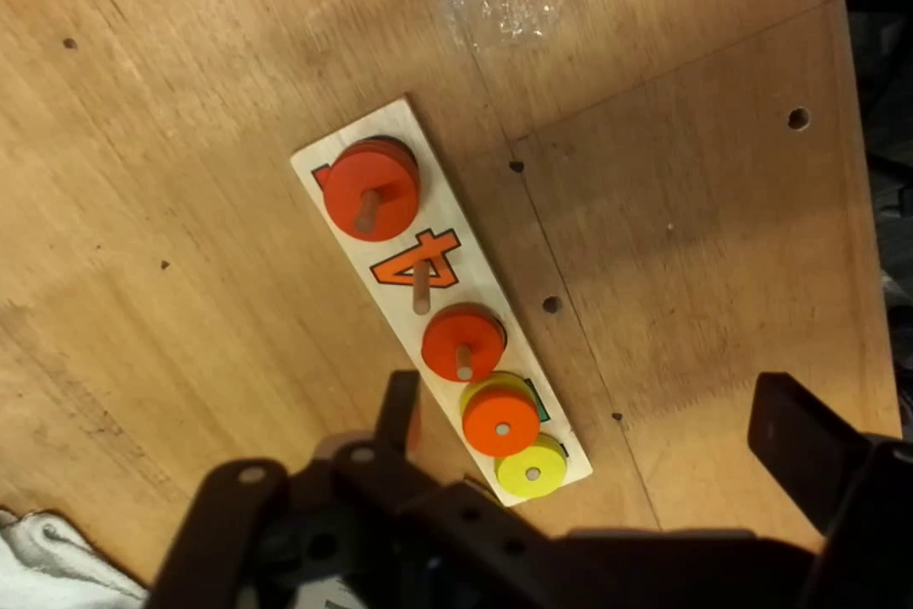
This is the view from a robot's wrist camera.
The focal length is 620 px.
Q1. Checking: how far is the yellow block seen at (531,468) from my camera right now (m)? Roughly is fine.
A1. About 0.31 metres.

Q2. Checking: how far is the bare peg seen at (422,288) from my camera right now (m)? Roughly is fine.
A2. About 0.26 metres.

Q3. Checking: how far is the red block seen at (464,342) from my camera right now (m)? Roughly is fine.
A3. About 0.28 metres.

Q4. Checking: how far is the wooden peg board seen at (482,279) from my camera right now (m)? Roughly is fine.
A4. About 0.28 metres.

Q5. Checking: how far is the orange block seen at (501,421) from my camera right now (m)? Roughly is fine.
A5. About 0.29 metres.

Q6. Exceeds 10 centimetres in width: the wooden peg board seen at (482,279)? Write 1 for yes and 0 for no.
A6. 0

